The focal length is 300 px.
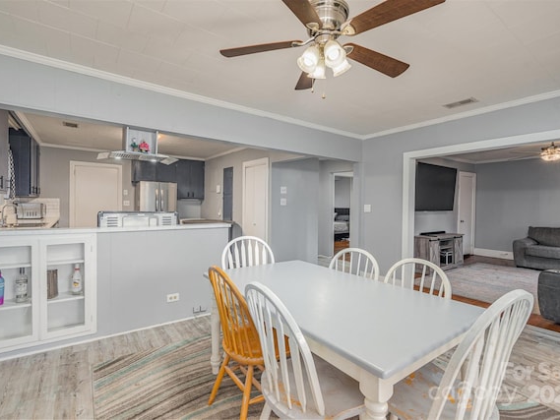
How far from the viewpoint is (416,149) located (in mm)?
4016

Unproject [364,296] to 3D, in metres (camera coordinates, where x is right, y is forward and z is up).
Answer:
(0.48, 1.69, -0.49)

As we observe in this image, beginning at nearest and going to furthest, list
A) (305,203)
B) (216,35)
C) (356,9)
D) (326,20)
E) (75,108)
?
(326,20), (356,9), (216,35), (75,108), (305,203)

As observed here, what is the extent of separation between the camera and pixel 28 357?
7.94 ft

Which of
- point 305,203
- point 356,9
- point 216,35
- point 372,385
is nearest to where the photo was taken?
point 372,385

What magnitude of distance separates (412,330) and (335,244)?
743 cm

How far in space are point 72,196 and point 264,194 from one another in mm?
3775

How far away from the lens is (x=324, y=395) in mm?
1256

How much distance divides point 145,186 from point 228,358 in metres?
5.12

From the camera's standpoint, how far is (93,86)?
2566mm

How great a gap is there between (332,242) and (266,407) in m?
5.54

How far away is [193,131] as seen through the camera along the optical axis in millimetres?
3086

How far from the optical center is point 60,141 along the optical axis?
17.8ft

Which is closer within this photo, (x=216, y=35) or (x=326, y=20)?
(x=326, y=20)

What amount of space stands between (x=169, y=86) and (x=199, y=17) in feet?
3.77

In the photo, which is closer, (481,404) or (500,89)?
(481,404)

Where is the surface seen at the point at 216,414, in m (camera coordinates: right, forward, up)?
(-0.38, 1.78, -1.21)

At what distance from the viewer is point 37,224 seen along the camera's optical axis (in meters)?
4.13

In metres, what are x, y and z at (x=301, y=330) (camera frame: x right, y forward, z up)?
(0.09, 1.27, -0.51)

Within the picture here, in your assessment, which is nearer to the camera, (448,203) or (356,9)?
(356,9)

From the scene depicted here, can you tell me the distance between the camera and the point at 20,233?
239cm

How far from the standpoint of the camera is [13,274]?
2574 millimetres

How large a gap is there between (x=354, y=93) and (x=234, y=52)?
1.70 m
